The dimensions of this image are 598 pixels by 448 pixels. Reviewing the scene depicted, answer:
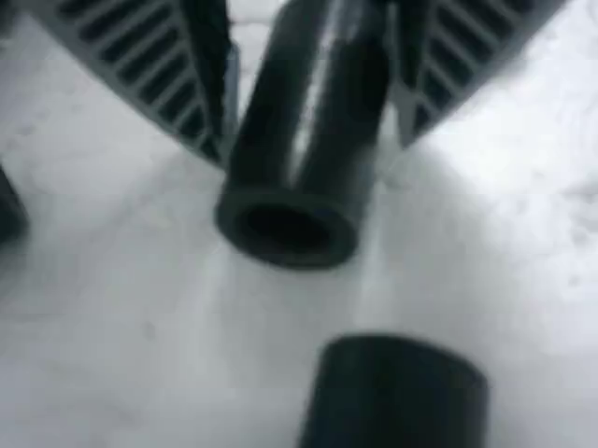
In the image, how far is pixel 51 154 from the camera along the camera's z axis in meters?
0.116

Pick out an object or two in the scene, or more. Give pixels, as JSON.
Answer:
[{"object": "black sleeve", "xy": [299, 150]}]
